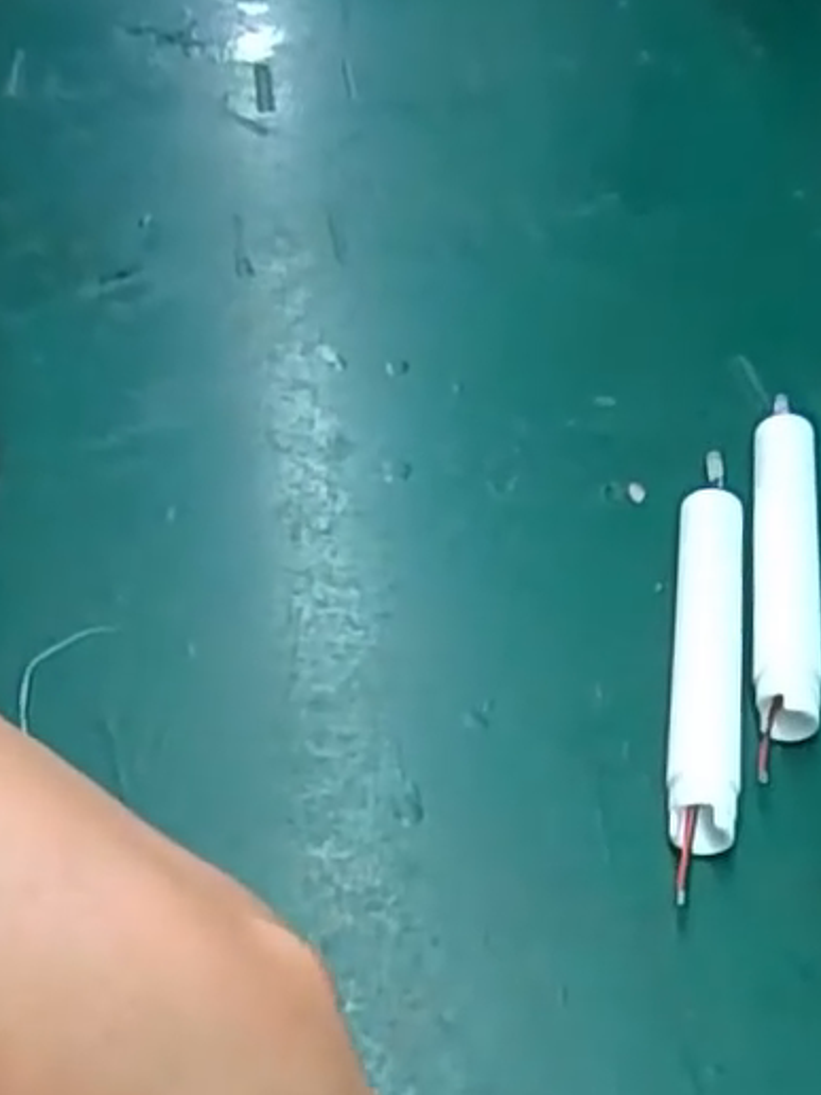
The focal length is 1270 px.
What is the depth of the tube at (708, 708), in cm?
24.2
